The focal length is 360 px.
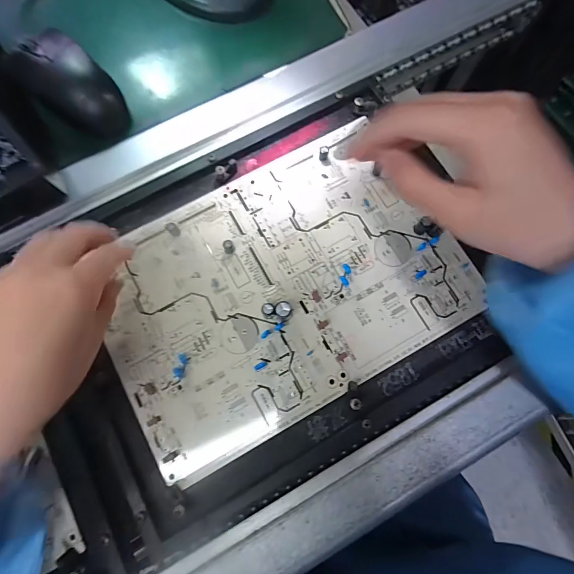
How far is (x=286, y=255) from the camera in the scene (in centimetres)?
30.2

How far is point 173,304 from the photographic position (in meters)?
0.293

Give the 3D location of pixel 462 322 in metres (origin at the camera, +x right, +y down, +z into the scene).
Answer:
(0.138, 0.028, 0.286)

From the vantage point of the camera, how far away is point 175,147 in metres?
0.326

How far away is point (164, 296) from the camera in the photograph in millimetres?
295

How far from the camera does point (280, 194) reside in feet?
1.040

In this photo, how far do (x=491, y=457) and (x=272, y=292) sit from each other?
41.76 inches

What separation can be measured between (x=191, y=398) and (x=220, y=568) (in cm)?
11.0

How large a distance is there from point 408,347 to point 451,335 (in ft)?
0.117

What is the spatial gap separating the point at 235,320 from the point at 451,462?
0.186m

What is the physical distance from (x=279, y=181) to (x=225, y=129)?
70 mm

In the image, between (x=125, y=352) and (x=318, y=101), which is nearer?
(x=125, y=352)

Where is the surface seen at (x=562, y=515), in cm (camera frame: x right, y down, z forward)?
(73.4, 60.8, 97.0)

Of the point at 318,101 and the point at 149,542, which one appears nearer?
the point at 149,542

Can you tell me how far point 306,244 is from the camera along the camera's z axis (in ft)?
0.998

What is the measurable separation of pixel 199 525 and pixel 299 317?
0.162m

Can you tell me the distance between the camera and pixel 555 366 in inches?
7.64

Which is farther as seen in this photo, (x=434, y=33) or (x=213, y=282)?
(x=434, y=33)

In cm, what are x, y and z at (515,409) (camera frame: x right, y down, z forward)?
(16.4, 8.8, 26.2)

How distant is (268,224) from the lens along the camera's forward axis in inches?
12.20

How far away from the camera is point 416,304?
291mm
